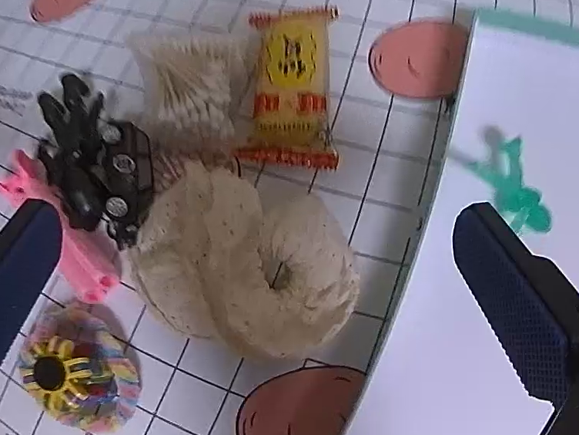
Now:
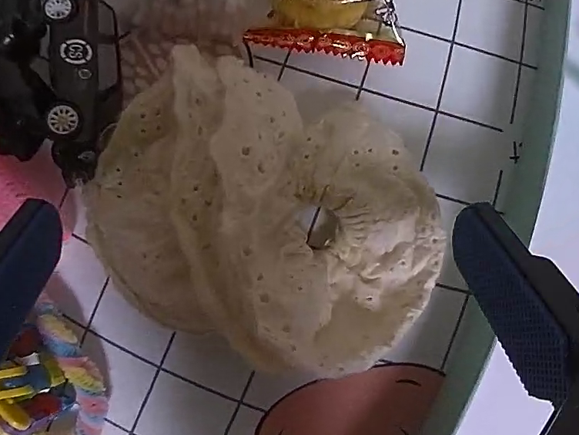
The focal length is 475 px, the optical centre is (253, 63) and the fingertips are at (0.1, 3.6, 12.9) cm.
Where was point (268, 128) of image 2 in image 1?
[238, 211]
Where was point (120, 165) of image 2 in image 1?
[152, 236]
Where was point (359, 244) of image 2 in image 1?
[303, 284]
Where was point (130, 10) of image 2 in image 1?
[158, 135]
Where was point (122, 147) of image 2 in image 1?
[153, 225]
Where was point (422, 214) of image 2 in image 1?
[344, 264]
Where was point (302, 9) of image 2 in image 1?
[269, 135]
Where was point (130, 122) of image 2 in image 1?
[159, 209]
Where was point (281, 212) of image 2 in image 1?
[247, 259]
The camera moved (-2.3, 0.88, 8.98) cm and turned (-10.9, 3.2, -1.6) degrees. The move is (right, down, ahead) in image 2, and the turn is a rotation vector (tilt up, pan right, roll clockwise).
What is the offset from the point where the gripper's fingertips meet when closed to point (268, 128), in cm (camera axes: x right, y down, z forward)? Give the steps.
Match in image 1: (238, 211)
Lens distortion: small
Corrected for the turn = (238, 211) rotated by (10.9, -3.2, 1.6) degrees = (210, 116)
Shift in x = 210 - 268 = -58 px
Pixels from centre = 210 - 253 = -43 px
Depth = (focal length * move right - pixels from centre * move ahead) / shift = (475 * (-2.3) - (-43) * 8.98) / (-58) = (-1092.5 - (-386.14)) / (-58) = -706.36 / (-58) = 12.2 cm
Right of the camera = (x - centre x) * depth / focal length = (268 - 253) * 12.2 / 475 = 0.4 cm
Down from the camera = (y - centre y) * depth / focal length = (128 - 63) * 12.2 / 475 = 1.7 cm
Offset = (right, down, depth) - fingertips = (0.4, 1.7, 12.2) - (0.1, 3.6, 12.9) = (0.3, -1.9, -0.7) cm
Between the fingers? no
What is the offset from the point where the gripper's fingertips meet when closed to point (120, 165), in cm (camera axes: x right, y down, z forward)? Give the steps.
Match in image 1: (152, 236)
Lens distortion: too large to triangulate
Depth by eye ≈ 14.3 cm
Right of the camera ≈ -4.2 cm
Down from the camera ≈ 3.2 cm
Offset = (right, down, depth) - fingertips = (-4.2, 3.2, 14.3) - (0.1, 3.6, 12.9) = (-4.3, -0.4, 1.4) cm
Between the fingers? maybe
